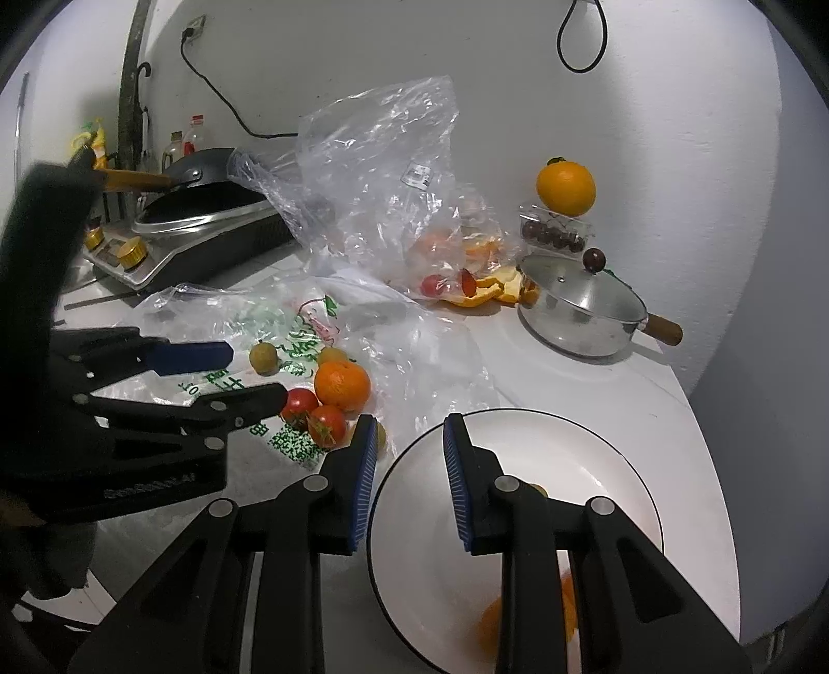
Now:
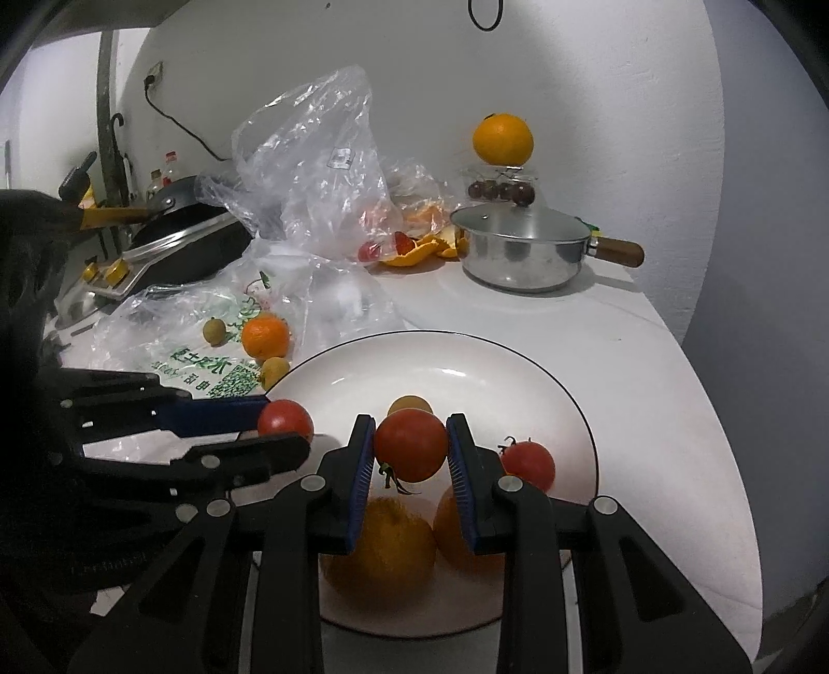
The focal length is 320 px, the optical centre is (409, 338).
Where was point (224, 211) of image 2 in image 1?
[262, 199]
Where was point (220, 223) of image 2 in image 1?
[258, 212]
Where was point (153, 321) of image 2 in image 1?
[175, 323]
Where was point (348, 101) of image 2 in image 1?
[435, 115]
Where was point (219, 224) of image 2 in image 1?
[257, 213]
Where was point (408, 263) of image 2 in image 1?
[470, 305]
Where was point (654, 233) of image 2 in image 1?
[674, 296]
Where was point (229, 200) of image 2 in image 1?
[269, 187]
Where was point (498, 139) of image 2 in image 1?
[566, 188]
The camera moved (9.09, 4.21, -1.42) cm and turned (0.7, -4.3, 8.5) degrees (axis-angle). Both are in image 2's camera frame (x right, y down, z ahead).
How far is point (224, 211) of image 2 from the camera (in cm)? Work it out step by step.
Same point in image 1: (262, 199)
Lens distortion: too large to triangulate
Estimated depth ≈ 43.2 cm
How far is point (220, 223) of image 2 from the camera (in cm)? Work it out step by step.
Same point in image 1: (258, 212)
Lens distortion: too large to triangulate
Estimated depth ≈ 41.3 cm
